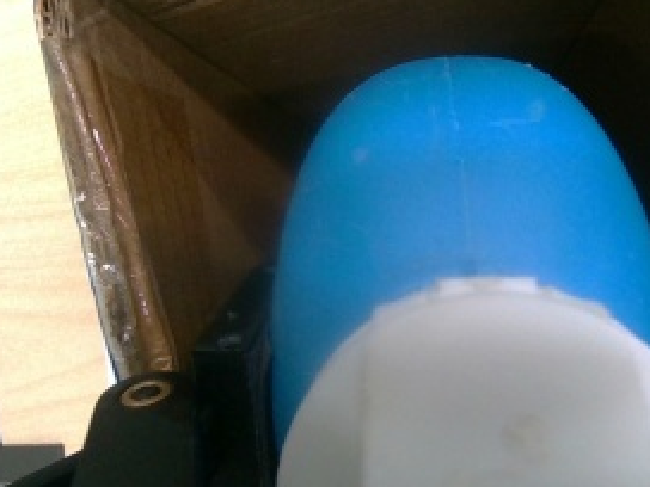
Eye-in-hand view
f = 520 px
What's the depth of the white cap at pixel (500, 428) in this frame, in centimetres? 5
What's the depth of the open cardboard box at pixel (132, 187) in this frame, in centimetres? 8
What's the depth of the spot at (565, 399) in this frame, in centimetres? 5
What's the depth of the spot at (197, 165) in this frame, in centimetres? 10
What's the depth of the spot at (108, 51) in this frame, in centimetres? 8
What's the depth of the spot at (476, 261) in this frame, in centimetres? 6
